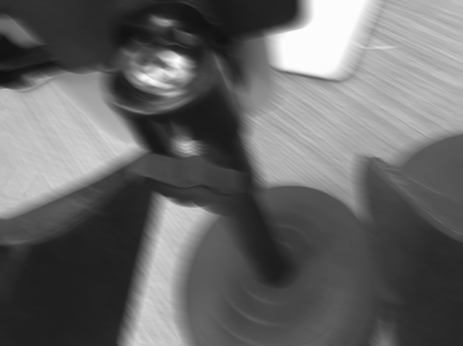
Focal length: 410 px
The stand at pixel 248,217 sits 0.152 m from the camera.
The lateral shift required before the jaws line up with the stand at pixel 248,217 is 0.003 m to the left.
